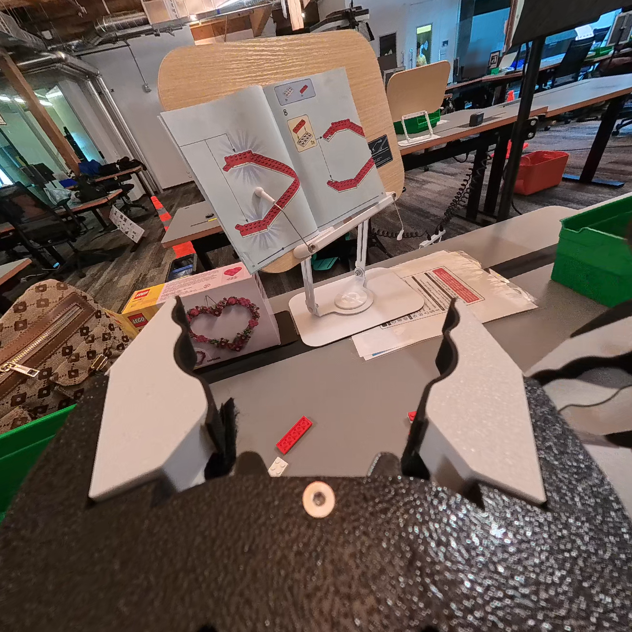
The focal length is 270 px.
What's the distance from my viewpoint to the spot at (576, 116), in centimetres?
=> 419.7 centimetres
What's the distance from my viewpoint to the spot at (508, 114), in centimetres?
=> 166.6 centimetres
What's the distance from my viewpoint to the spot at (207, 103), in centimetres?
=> 26.7 centimetres
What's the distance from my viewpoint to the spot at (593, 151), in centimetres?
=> 233.0 centimetres
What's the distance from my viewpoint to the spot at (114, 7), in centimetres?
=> 440.8 centimetres
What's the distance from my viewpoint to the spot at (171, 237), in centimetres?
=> 148.9 centimetres
